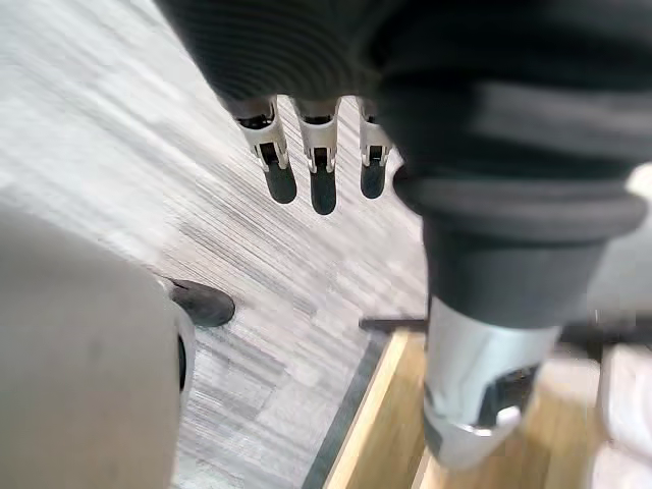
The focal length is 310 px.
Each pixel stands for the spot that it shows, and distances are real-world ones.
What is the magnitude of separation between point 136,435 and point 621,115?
179 mm

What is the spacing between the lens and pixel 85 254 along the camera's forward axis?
0.461 feet

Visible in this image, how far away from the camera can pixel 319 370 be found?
0.606 m

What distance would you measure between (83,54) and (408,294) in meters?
0.775

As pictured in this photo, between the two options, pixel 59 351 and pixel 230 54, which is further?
pixel 59 351

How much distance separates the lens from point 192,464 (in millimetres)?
482

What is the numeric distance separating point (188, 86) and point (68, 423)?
2.067 feet

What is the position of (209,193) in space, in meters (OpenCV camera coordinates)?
(-0.229, -0.111, 0.564)

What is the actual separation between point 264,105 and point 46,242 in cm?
10.6

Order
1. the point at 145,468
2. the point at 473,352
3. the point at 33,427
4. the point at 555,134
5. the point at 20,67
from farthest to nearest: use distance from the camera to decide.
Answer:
the point at 20,67 → the point at 145,468 → the point at 33,427 → the point at 473,352 → the point at 555,134

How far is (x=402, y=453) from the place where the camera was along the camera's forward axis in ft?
1.730

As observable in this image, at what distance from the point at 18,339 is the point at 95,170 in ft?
1.682

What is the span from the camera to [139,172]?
51.6 cm

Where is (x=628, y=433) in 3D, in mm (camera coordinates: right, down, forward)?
(216, 132, 223)

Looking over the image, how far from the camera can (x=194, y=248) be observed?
53.6 cm

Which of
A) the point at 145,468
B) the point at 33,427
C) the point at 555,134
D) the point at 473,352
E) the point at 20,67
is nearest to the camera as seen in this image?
the point at 555,134

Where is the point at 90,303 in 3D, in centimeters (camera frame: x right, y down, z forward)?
(-9.8, 2.0, 12.4)

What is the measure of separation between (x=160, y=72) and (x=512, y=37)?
0.689m

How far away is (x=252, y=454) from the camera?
0.523m

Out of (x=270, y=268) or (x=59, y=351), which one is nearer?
(x=59, y=351)

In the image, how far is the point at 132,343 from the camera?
0.137 metres

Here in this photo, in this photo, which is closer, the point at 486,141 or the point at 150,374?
the point at 486,141

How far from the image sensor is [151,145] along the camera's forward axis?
0.532 m
